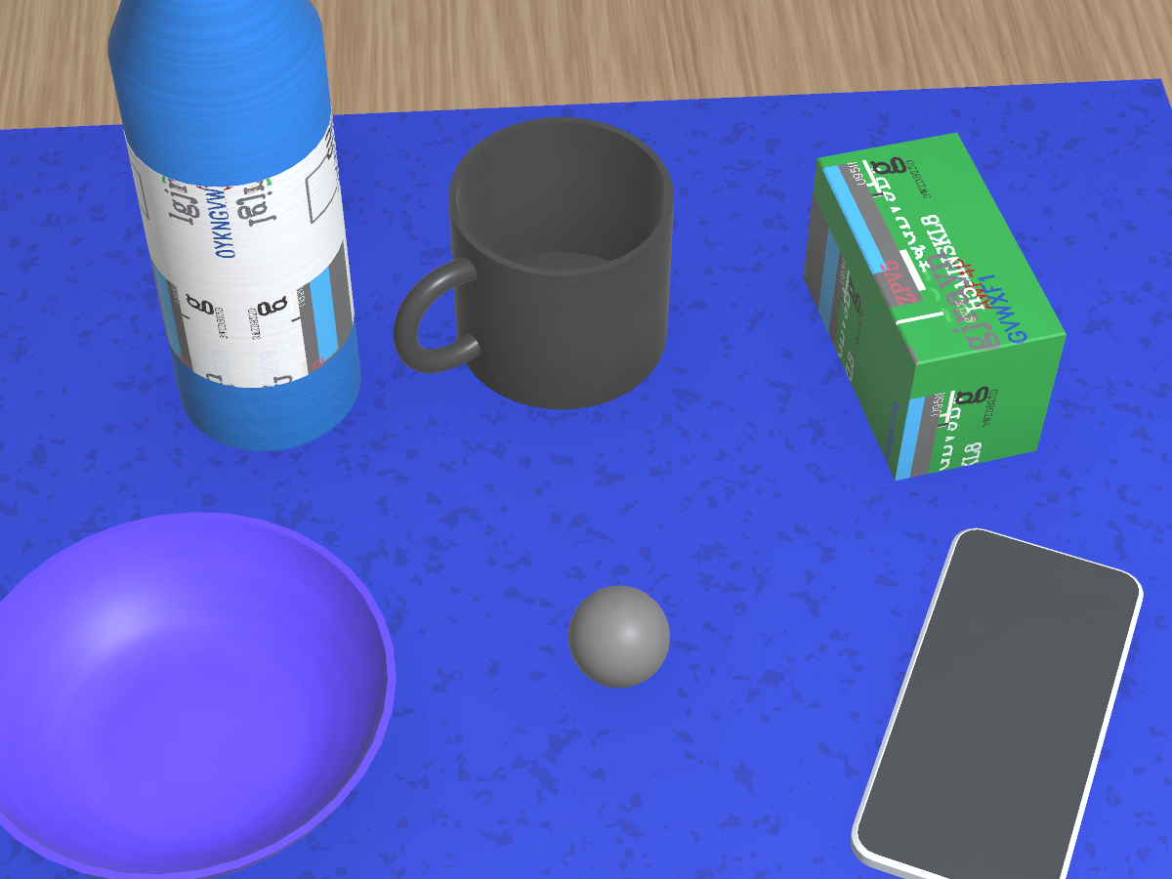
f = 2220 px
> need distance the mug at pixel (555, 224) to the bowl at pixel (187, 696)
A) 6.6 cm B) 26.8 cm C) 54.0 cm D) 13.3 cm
B)
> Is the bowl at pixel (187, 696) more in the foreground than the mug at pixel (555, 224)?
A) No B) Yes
B)
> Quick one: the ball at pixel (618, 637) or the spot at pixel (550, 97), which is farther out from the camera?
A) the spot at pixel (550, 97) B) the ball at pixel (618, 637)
A)
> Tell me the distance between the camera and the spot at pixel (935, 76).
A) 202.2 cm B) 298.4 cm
A)
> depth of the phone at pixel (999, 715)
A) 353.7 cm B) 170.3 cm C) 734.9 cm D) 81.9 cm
D)
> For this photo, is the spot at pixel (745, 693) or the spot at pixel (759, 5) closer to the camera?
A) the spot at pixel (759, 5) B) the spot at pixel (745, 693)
B)
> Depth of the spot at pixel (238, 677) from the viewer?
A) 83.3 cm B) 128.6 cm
A)
